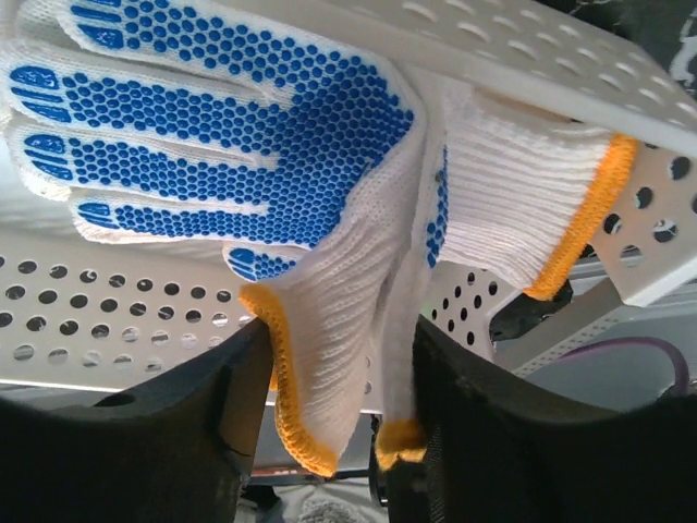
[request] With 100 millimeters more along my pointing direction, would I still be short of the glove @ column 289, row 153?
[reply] no
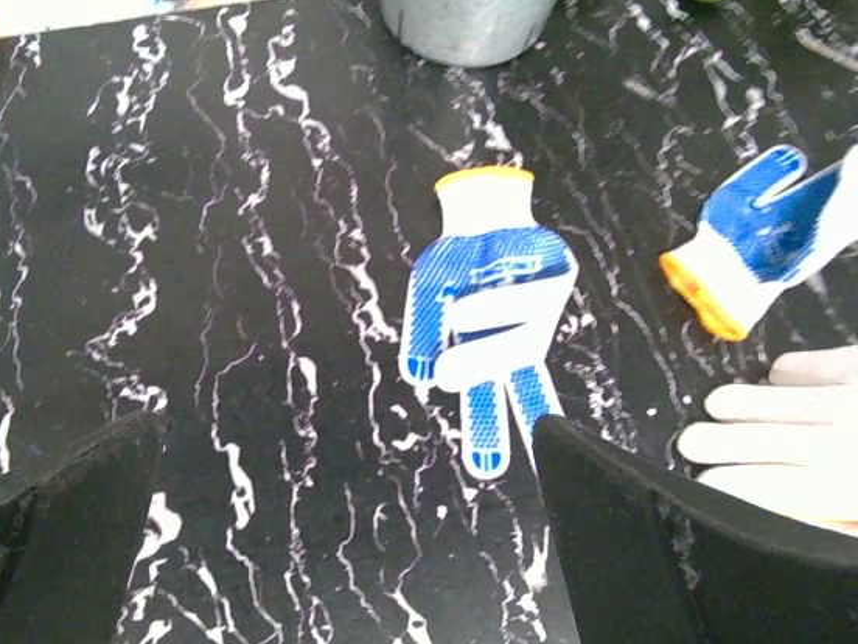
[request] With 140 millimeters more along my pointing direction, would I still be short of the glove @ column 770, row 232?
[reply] yes
